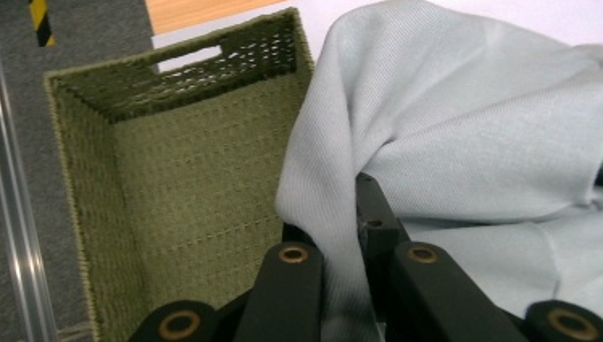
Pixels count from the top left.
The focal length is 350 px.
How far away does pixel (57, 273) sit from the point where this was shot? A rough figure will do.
1.08 m.
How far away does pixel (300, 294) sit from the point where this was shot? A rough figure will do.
0.06 m.
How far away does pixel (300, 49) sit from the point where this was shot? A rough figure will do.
0.37 m.
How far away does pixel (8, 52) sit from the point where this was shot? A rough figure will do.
1.20 m.
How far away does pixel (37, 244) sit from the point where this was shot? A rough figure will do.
1.08 m.
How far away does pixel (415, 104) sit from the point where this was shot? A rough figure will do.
0.16 m.
